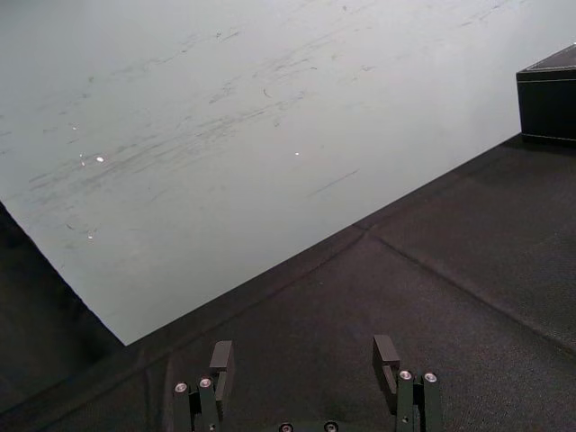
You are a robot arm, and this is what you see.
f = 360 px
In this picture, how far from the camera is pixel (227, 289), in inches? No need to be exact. 27 in
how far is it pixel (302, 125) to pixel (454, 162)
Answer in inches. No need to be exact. 14 in
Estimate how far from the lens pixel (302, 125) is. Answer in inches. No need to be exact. 26 in
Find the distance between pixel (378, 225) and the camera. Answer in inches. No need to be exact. 20 in
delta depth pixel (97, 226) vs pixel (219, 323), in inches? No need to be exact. 7 in
